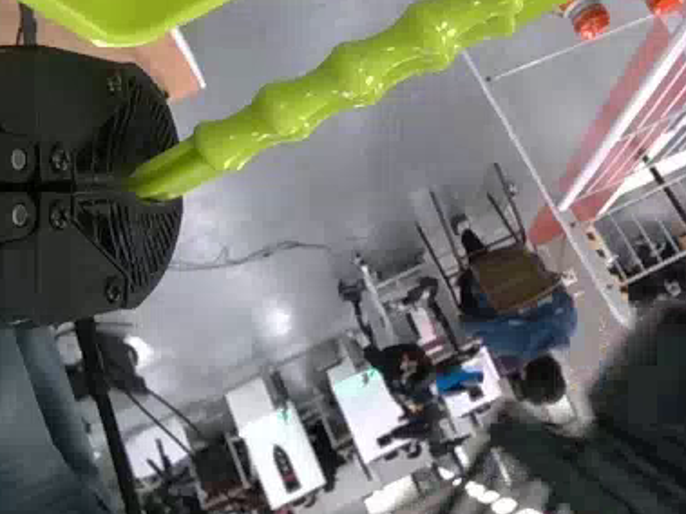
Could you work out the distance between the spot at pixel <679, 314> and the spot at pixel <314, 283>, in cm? About 388.8 centimetres, straight-line.
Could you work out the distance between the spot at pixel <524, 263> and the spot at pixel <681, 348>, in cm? About 339.1 centimetres, straight-line.
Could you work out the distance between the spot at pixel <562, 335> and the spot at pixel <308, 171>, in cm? About 154.7 centimetres, straight-line.
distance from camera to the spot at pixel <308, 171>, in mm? 2907 millimetres from the camera.
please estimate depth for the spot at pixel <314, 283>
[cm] 410.3 centimetres, roughly.
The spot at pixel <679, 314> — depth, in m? It's roughly 0.226 metres from the lens.
